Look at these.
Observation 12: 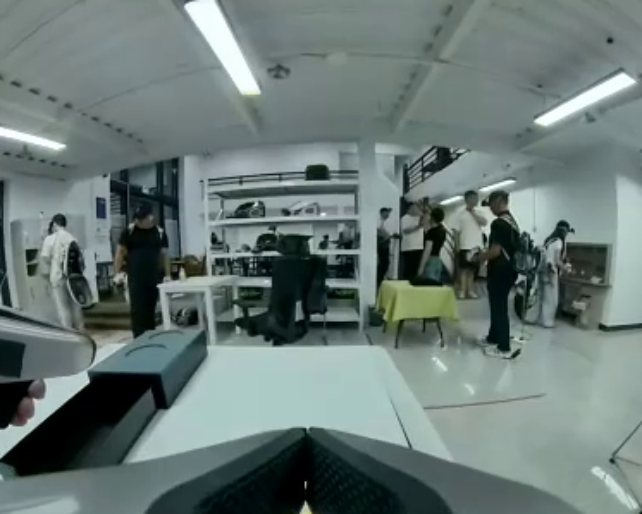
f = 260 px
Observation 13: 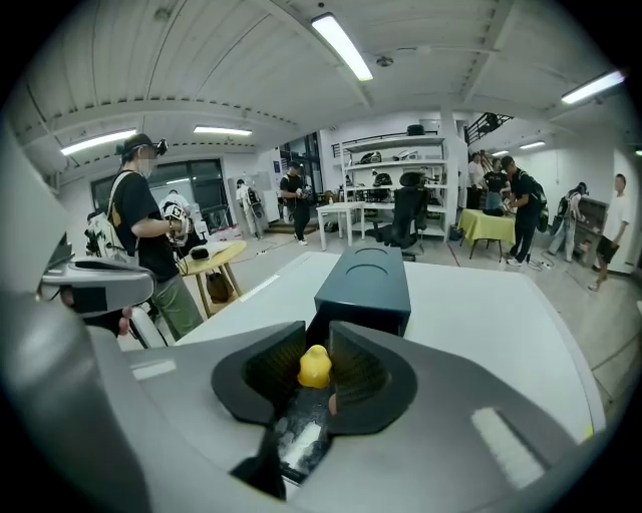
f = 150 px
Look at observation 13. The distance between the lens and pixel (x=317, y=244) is 3.12 m.
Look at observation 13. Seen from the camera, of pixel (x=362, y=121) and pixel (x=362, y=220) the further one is pixel (x=362, y=121).
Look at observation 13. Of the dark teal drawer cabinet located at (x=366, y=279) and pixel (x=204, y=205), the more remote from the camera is pixel (x=204, y=205).
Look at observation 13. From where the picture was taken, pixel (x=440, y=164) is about 2.03 m away.
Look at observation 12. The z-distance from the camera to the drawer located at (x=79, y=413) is 0.27 m.
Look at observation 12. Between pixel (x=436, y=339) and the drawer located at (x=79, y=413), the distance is 3.16 m.
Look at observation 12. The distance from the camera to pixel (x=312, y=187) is 3.33 m.
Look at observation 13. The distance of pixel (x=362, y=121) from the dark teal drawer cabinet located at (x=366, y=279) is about 9.14 m.
